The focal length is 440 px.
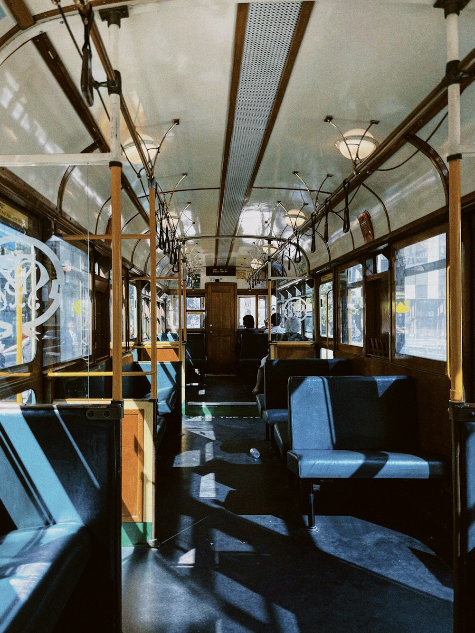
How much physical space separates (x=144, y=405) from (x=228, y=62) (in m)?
2.30

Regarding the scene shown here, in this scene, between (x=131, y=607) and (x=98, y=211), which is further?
(x=98, y=211)

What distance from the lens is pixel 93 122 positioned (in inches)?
129

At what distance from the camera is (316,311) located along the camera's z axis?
7.98 meters

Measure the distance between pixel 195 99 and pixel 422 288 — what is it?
2.47 m

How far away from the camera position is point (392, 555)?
283 centimetres

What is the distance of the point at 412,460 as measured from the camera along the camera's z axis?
3.22 metres

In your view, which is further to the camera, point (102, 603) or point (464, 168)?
point (464, 168)

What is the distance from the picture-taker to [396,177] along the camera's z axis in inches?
165

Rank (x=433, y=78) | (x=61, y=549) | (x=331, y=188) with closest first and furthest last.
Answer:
(x=61, y=549)
(x=433, y=78)
(x=331, y=188)

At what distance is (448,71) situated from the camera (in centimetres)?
188

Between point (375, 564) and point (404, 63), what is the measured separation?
122 inches

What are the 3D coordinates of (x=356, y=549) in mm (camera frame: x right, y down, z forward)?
(785, 1532, 2912)

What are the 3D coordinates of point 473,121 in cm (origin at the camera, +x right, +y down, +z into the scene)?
(157, -130, 295)

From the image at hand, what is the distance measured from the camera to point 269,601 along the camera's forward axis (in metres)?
2.33

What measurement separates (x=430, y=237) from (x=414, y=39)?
170cm

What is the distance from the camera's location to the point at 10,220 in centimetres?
280

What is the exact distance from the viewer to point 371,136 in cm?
375

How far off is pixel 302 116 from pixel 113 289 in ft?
7.57

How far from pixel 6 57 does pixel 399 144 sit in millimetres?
2755

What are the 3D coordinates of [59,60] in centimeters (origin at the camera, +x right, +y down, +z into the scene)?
(-103, -148, 256)

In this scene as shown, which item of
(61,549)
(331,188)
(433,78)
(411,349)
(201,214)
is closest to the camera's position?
(61,549)

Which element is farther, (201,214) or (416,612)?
(201,214)
